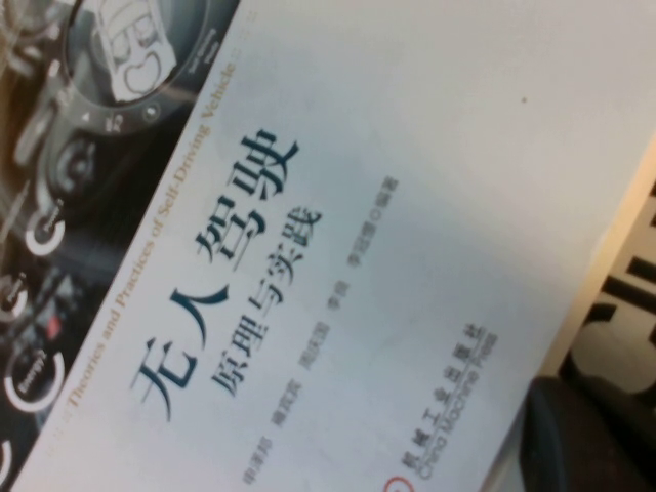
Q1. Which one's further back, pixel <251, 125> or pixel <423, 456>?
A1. Pixel <251, 125>.

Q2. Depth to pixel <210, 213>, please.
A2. 154 millimetres.

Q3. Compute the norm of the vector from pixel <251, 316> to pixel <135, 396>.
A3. 38 millimetres.

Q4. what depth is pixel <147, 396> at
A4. 154 millimetres.

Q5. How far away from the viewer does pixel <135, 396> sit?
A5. 155 millimetres.

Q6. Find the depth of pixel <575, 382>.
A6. 114 millimetres.

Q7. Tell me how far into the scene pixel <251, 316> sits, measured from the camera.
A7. 144 millimetres.

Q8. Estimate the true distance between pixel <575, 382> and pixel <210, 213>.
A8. 91 millimetres.

